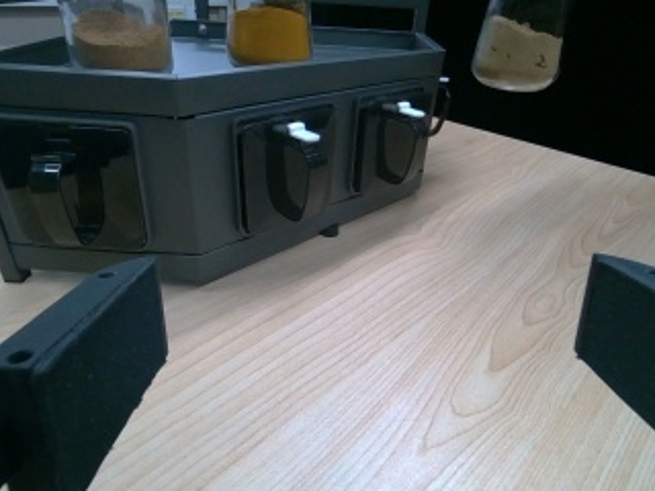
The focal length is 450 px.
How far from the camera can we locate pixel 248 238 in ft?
1.216

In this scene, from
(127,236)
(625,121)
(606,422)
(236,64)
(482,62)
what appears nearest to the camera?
(606,422)

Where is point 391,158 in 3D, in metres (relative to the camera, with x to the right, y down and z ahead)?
(0.061, -0.083, 0.427)

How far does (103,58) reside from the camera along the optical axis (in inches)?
11.25

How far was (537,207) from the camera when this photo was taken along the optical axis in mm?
536

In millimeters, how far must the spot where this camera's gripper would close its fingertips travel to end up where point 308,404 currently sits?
170

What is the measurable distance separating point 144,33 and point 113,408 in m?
0.282

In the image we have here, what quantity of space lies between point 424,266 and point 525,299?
0.284 ft

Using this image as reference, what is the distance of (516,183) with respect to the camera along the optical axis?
60.1cm

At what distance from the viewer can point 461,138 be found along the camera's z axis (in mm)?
784

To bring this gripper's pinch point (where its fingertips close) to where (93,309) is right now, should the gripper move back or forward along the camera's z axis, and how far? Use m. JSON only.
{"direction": "back", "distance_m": 0.044}

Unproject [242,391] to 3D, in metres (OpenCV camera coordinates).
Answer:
(-0.051, 0.087, 0.264)

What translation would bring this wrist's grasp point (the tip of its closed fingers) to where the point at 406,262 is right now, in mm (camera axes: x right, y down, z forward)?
(63, 8, 292)

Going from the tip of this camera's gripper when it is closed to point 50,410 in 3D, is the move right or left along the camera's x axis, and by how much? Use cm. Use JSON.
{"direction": "left", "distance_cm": 4.5}

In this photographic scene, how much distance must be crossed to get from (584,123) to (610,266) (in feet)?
3.302

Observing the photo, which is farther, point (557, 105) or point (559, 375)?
point (557, 105)

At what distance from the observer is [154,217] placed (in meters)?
0.324

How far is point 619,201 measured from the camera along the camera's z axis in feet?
1.865

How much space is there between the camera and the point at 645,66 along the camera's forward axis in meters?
0.832

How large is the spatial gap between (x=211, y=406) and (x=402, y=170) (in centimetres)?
28.5

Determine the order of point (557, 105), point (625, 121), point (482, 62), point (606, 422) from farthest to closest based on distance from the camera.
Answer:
point (557, 105) > point (625, 121) > point (482, 62) > point (606, 422)

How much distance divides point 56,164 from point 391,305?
25.3cm

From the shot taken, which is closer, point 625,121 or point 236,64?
point 236,64

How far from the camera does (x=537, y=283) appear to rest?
38.9 cm

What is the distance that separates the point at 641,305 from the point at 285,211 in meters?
0.289

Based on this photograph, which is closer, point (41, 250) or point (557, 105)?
point (41, 250)

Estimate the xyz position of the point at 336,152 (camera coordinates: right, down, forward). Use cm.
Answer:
(0.8, -8.3, 39.9)
